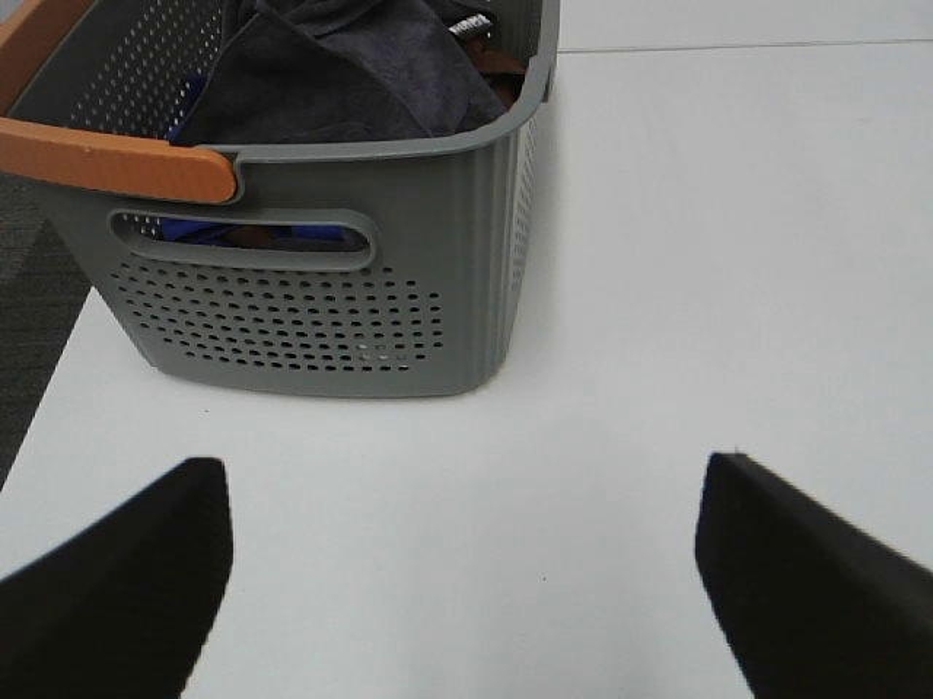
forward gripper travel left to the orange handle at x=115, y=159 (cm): 19.5
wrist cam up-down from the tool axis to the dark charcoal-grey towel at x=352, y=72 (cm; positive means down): -5.6
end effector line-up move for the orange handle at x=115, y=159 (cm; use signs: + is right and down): (-13.7, -2.9)
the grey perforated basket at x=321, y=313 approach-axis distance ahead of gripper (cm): 24.5
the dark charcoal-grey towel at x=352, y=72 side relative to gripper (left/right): left
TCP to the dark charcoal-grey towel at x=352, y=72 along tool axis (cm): 38.7
